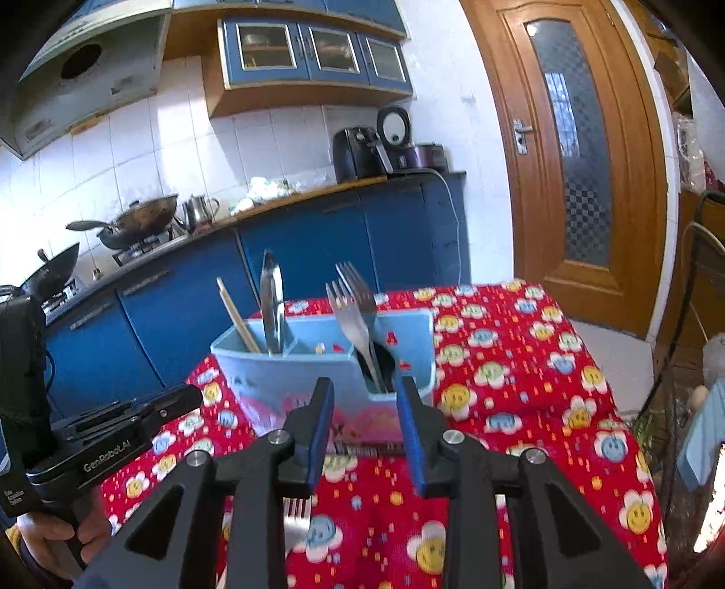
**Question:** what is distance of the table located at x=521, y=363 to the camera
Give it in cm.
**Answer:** 27.5 cm

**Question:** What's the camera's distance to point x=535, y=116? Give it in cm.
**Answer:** 86.5 cm

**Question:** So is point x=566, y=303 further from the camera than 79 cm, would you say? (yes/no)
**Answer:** yes

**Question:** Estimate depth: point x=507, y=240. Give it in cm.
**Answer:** 134.6 cm

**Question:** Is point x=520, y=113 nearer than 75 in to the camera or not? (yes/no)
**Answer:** yes

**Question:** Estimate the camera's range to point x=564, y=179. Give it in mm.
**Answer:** 940 mm

